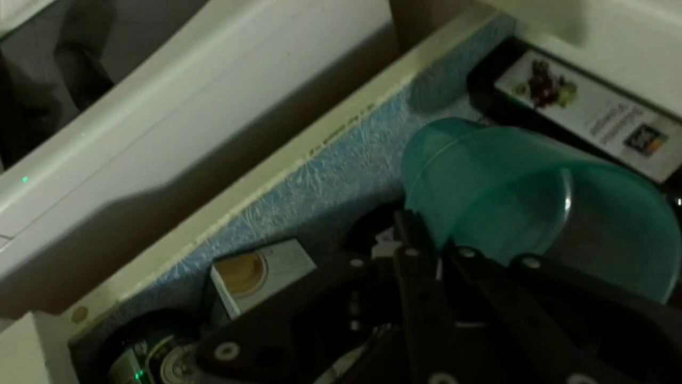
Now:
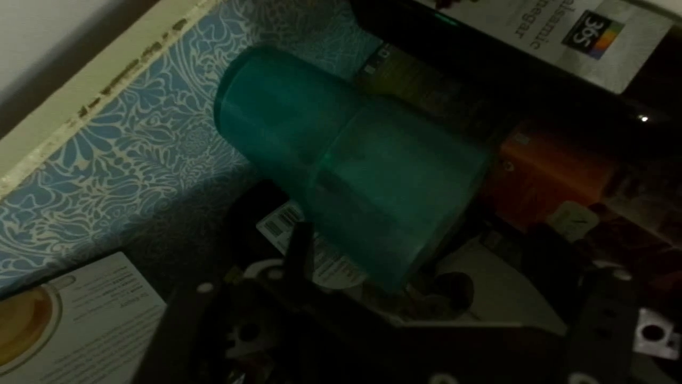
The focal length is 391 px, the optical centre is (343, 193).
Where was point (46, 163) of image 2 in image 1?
[285, 178]
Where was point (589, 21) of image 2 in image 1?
[644, 131]
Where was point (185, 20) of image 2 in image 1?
[373, 104]
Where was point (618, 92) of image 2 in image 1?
[660, 182]
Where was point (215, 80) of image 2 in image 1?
[378, 139]
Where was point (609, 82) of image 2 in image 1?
[654, 174]
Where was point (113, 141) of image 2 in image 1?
[317, 170]
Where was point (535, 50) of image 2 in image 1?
[603, 145]
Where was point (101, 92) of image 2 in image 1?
[322, 141]
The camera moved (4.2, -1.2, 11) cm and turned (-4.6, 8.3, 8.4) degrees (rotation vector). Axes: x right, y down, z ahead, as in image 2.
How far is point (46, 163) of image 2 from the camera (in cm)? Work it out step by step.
In image 1: (285, 178)
Lens distortion: small
Corrected for the turn = (285, 178) rotated by (4.6, -8.3, -8.4) degrees = (221, 159)
Shift in x = 221 - 46 = 175 px
Pixels from centre = 221 - 343 = -122 px
Depth = (focal length * move right - pixels from centre * move ahead) / shift = (391 * 4.2 - (-122) * 11) / 175 = (1642.2 - (-1342)) / 175 = 2984.2 / 175 = 17.1 cm
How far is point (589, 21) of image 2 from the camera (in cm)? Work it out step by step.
In image 1: (644, 131)
Lens distortion: small
Corrected for the turn = (644, 131) rotated by (4.6, -8.3, -8.4) degrees = (554, 69)
Shift in y = 69 - 21 = 48 px
Pixels from centre = 69 - 193 = -124 px
Depth = (focal length * move down - pixels from centre * move ahead) / shift = (391 * (-1.2) - (-124) * 11) / 48 = (-469.2 - (-1364)) / 48 = 894.8 / 48 = 18.6 cm
